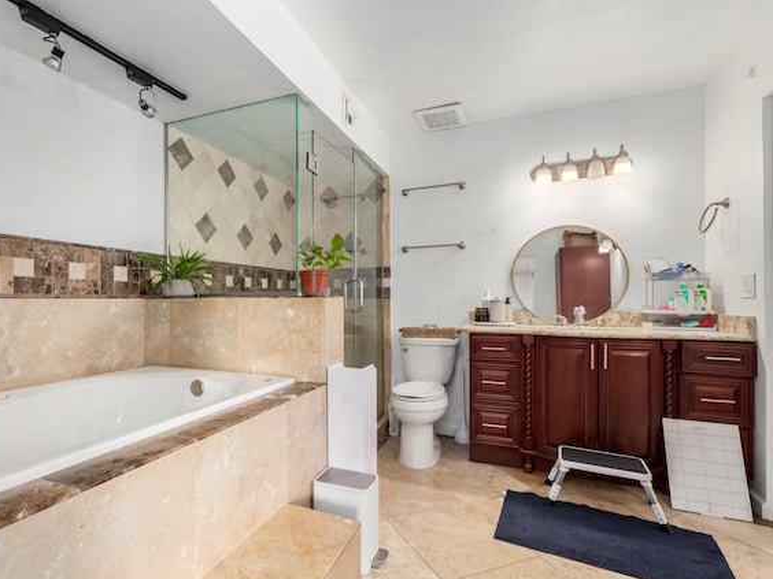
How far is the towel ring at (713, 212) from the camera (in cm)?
242.6
